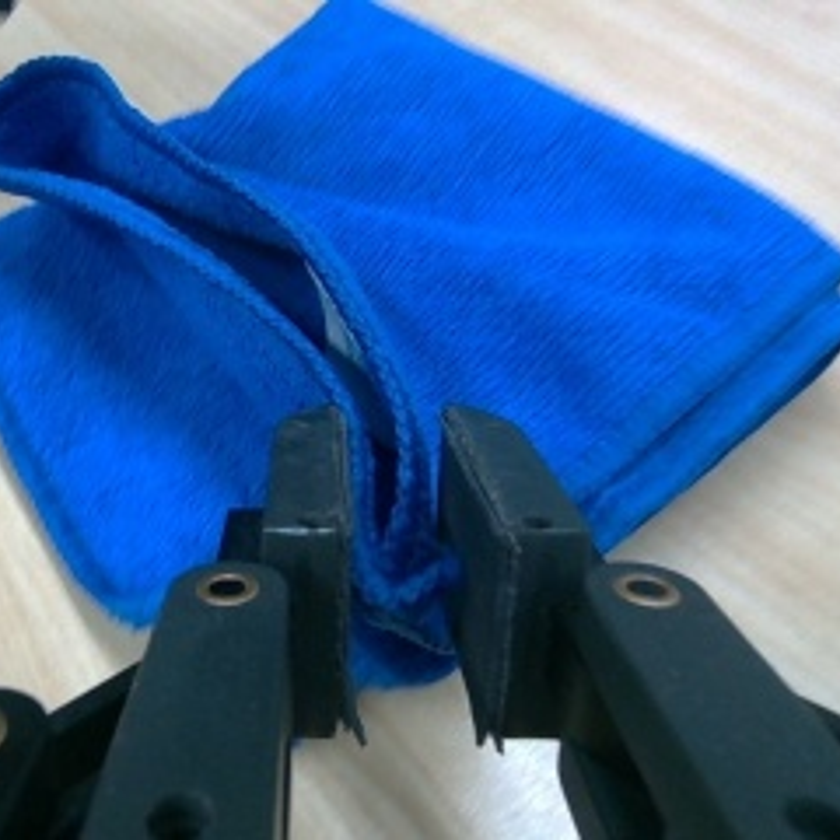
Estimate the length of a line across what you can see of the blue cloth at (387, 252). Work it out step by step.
Physical span ≈ 14.9 cm
Endpoints: (42, 512), (585, 105)
Span in the image = √((585 − 42)² + (512 − 105)²) = 679 px
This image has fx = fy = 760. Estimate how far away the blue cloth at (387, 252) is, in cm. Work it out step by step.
Distance = focal length × physical span ÷ span in the image = 760 × 14.9 ÷ 679 = 16.7 cm
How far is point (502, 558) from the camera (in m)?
0.07
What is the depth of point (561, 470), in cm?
11.7
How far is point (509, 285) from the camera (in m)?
0.15
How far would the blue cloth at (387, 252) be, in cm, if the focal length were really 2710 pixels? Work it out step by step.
Distance = focal length × physical span ÷ span in the image = 2710 × 14.9 ÷ 679 = 59.5 cm
